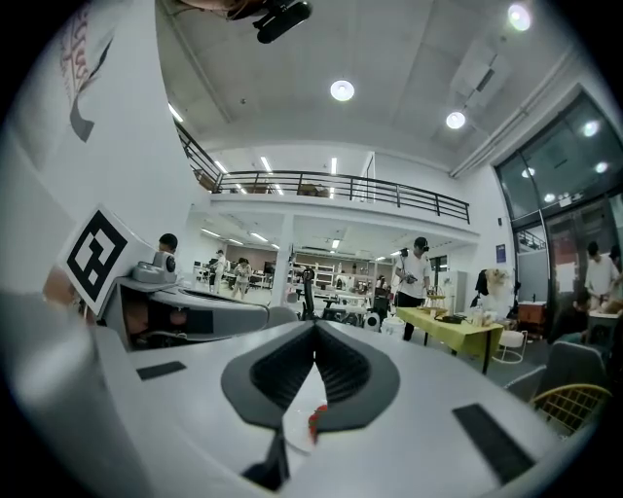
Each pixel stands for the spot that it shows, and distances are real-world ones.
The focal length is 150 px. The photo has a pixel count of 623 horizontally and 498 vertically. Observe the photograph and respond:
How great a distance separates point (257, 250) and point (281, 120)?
6403 millimetres

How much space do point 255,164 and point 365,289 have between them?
7250 millimetres

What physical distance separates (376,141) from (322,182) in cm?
226.1

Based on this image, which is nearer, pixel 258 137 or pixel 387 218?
pixel 387 218

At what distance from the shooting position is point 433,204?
11.809ft

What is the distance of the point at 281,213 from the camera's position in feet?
11.756

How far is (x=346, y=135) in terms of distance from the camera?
3.921m

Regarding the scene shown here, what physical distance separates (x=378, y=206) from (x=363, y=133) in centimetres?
263.7

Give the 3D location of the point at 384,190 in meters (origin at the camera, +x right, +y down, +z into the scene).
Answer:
(1.977, -1.709, 3.839)

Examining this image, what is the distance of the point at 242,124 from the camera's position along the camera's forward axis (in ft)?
12.938

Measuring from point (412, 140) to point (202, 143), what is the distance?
24.941 feet

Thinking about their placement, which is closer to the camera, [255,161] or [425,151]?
[425,151]

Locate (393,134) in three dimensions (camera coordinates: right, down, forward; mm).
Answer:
(2513, -3679, 3671)

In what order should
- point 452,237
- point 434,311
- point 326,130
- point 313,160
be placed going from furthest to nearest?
point 313,160 → point 326,130 → point 452,237 → point 434,311

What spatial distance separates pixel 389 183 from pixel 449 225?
2077 millimetres

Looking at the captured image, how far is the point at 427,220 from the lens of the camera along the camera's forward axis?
10.834ft

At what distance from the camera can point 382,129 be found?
3.667m

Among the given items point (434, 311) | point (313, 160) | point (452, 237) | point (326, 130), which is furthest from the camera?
point (313, 160)

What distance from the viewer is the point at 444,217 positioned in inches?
131.00

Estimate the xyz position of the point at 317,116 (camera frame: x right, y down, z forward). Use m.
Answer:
(0.088, -4.254, 3.746)

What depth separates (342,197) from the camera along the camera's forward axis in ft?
13.442

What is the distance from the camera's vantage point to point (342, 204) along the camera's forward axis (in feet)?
11.239
